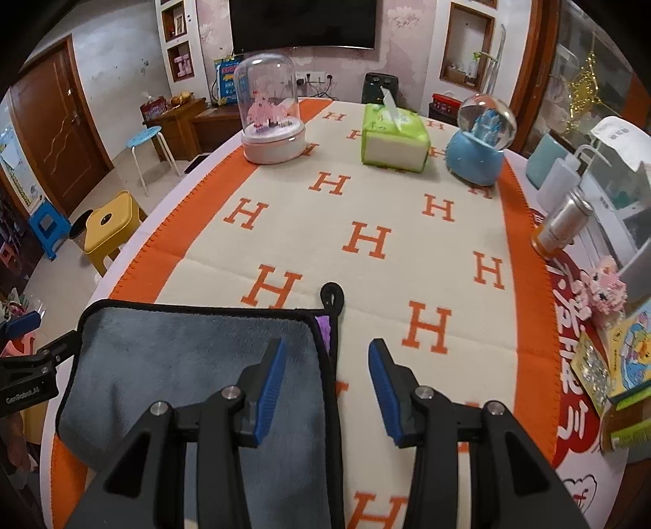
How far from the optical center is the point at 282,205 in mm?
291

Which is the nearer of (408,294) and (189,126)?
(408,294)

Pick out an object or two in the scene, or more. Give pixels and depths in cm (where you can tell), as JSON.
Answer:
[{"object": "green tissue box", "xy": [395, 136], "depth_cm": 29.7}, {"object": "metal can", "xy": [564, 224]}, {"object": "blue snow globe", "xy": [480, 143], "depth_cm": 27.8}, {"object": "glass dome", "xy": [273, 110]}]

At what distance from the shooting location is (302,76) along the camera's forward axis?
141.1cm

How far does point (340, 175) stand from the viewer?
327 mm

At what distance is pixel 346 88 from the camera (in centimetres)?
142.3

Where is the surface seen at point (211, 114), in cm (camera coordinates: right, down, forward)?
(-92.0, -131.4, 151.1)

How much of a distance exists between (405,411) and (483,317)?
0.191 meters

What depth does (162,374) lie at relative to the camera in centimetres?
16.7

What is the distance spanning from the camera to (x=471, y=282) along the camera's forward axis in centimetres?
23.4

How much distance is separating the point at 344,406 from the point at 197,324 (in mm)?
142

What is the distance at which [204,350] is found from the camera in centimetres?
18.2

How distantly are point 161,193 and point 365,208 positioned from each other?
75.10 inches

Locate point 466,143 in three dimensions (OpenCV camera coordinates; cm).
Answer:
(21.3, -20.7, 29.3)

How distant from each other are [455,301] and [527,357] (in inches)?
4.12

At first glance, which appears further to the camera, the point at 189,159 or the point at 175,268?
the point at 189,159

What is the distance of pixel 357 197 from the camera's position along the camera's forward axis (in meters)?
0.300

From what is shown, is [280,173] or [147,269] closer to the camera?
[147,269]
